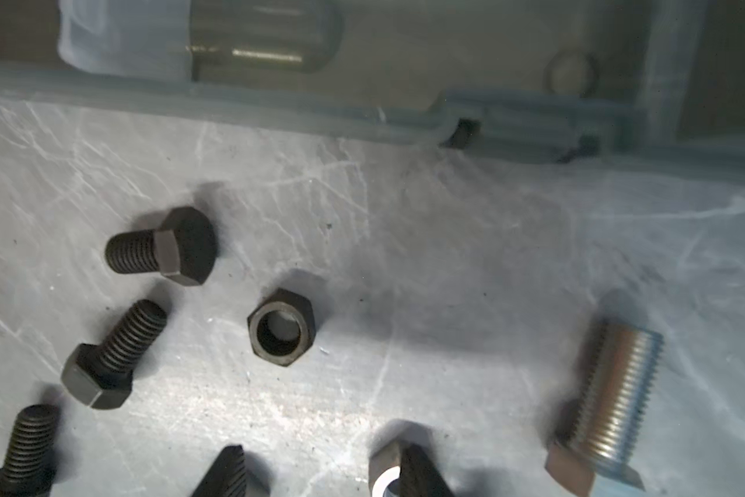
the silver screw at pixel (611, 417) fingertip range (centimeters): 9
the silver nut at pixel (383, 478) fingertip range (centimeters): 5
